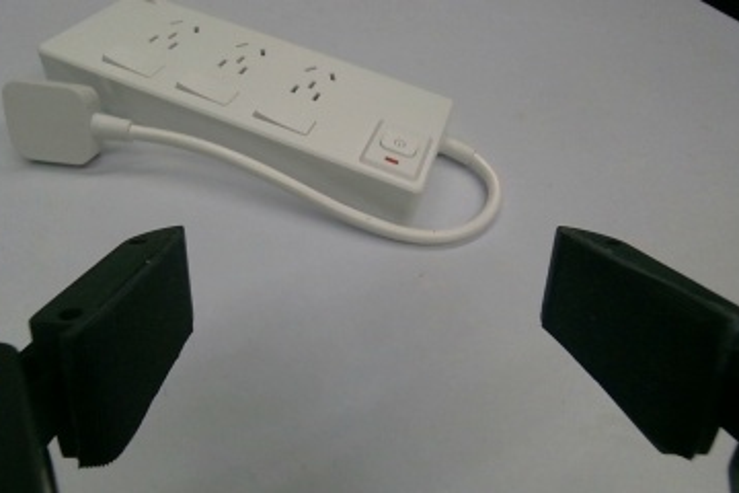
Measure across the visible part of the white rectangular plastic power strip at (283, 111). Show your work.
Actual span ≈ 20.9 cm
Opposite edges: (63, 33), (431, 163)
Apparent span = sqrt((431 - 63)^2 + (163 - 33)^2) = 390 px
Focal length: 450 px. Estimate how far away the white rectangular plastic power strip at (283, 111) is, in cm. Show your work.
Distance from the camera = focal length * actual span / apparent span = 450 * 20.9 / 390 = 24.1 cm
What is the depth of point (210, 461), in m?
0.146
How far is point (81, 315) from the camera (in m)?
0.068
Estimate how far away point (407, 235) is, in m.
0.211
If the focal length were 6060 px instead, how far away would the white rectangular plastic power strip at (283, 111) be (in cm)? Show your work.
Distance from the camera = focal length * actual span / apparent span = 6060 * 20.9 / 390 = 324.8 cm
